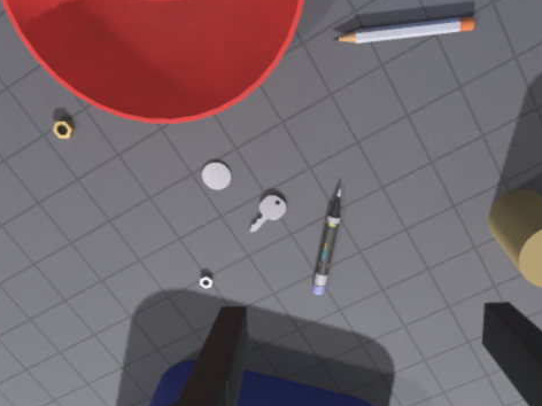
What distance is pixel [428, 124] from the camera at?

37.3 centimetres

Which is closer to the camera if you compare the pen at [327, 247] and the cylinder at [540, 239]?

the cylinder

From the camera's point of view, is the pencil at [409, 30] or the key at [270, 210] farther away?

the key

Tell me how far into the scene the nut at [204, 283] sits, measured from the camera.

43.9 centimetres

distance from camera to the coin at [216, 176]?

40.2 centimetres

